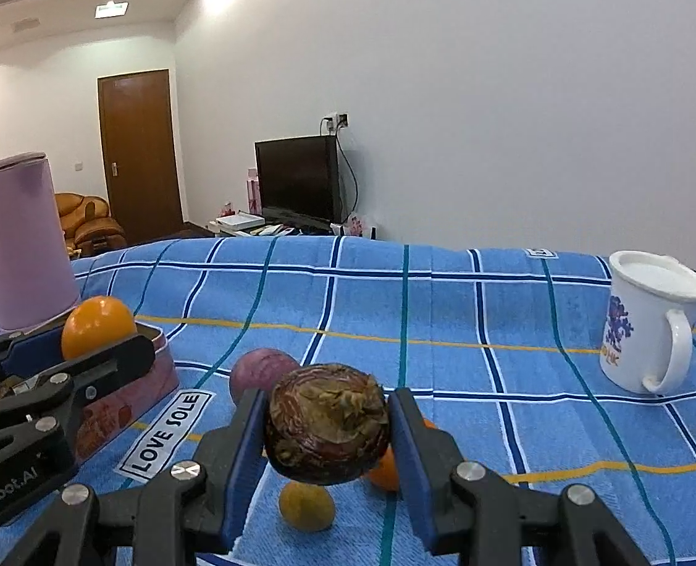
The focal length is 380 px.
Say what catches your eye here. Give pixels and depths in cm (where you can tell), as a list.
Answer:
- purple round fruit (262, 370): 22.9 cm
- small orange (385, 472)
- brown wrinkled fruit (328, 422): 10.3 cm

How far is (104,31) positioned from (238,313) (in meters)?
4.840

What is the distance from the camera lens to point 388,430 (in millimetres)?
107

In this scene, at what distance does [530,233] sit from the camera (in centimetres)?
124.0

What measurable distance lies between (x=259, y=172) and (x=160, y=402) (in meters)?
2.240

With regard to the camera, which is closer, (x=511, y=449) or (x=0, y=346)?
(x=0, y=346)

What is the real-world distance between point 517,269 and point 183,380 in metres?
0.337

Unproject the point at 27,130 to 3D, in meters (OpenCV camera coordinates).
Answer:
(-3.475, -1.762, 2.792)

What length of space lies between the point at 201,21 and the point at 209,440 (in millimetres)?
4119

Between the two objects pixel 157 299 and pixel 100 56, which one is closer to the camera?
pixel 157 299

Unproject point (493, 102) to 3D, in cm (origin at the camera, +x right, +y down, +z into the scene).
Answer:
(53.7, -65.7, 120.0)

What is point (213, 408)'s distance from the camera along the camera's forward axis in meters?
0.252

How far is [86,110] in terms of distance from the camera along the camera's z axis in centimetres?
322.6

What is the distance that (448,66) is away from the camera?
4.223ft

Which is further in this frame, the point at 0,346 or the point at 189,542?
the point at 0,346

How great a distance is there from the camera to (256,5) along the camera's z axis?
2.138 m

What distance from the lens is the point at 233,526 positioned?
6.4 centimetres

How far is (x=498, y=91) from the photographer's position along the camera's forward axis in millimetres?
1170
